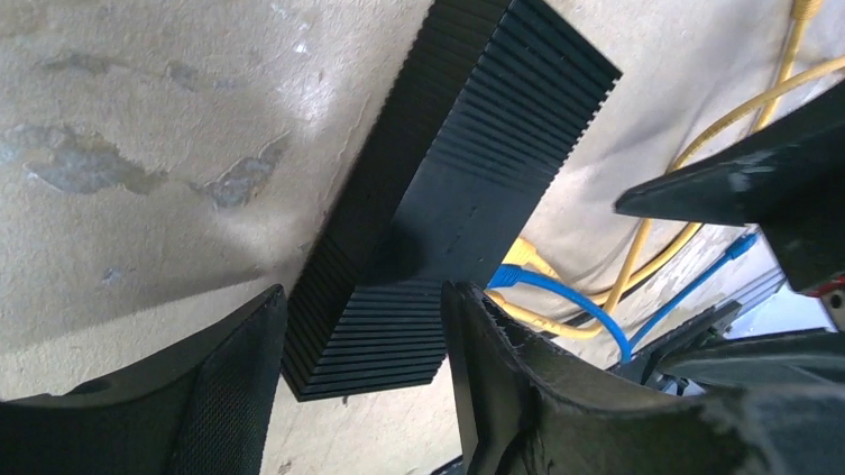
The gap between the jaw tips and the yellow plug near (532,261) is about ten centimetres.
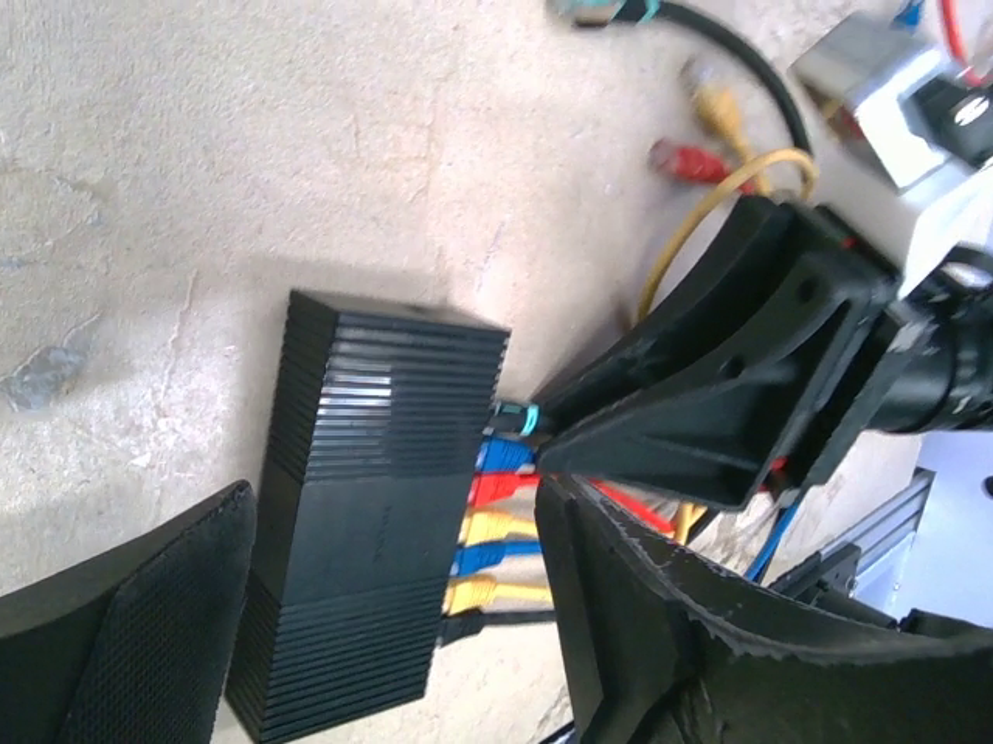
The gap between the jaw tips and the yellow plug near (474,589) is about thirteen centimetres.
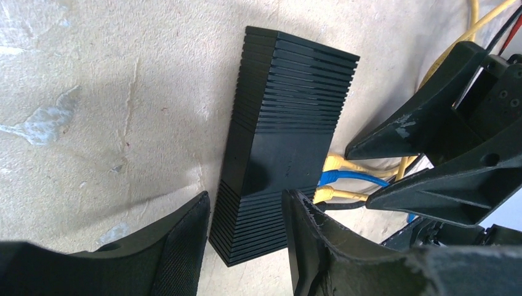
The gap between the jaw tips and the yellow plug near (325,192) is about nine centimetres.
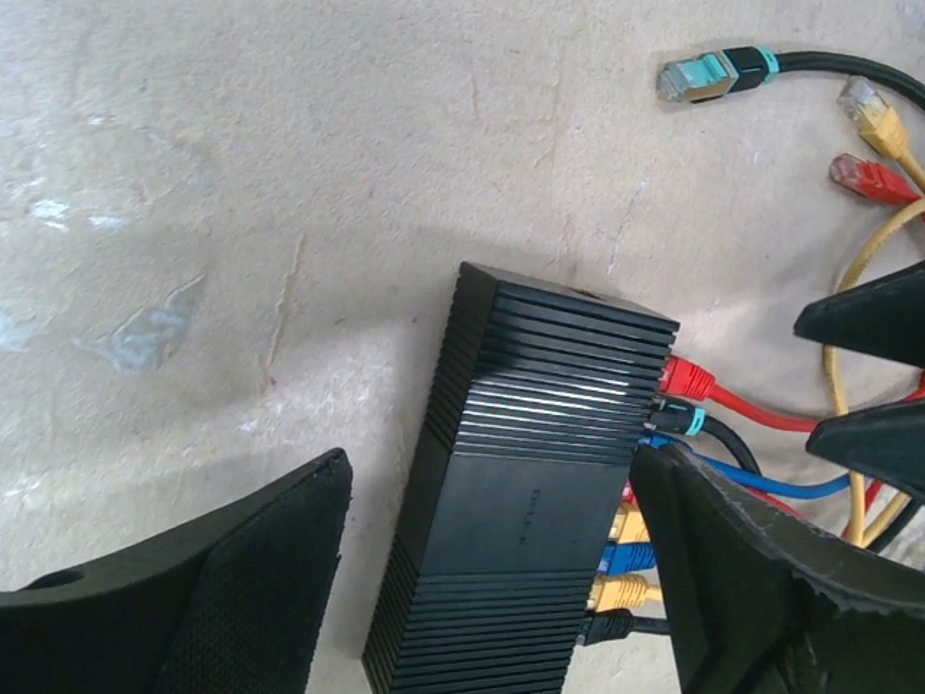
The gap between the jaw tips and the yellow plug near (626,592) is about twelve centimetres.
